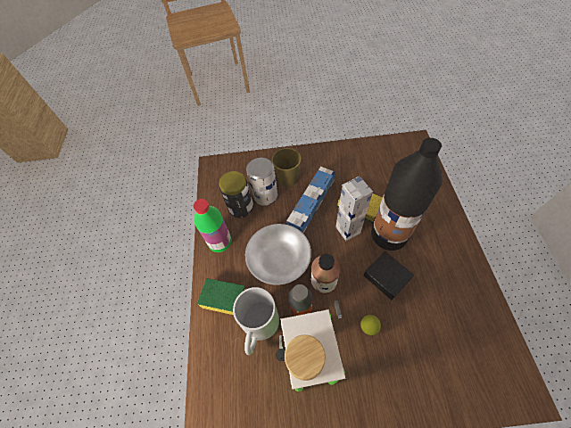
(1) depth check: the bowl at pixel [277, 254] beyond the box at pixel [352, 208]? Reply YES or NO.
Solution: YES
(2) At what distance from the camera does the spot at [268, 174] appear? Measure in millimetres. Digits only.
Solution: 740
(3) From the camera, how far is the cup at pixel [286, 162]? Measure in millimetres. Digits only.
Solution: 863
(4) the depth at the spot at [123, 346]? Measure in millimetres. Digits only.
Solution: 1497
(5) From this vantage point, how far off is the spot at [356, 240]? Measure in millimetres. Digits only.
Solution: 772
(6) Figure out whether the spot at [196, 102] or the spot at [298, 358] is nearer the camera.
Solution: spot at [298, 358]
(7) What's the distance from my viewpoint to the spot at [55, 382]? Measure in millimetres. Digits only.
Solution: 1434
(8) What is the distance between the camera and the spot at [187, 266]? Measure in millimetres. Digits only.
Solution: 1690
